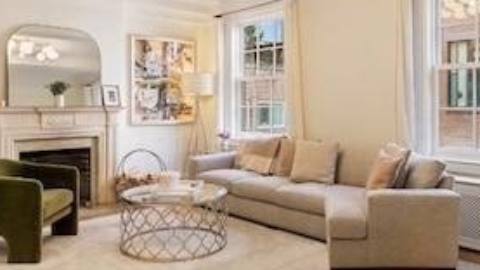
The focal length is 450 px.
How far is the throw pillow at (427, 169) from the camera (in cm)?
359.2
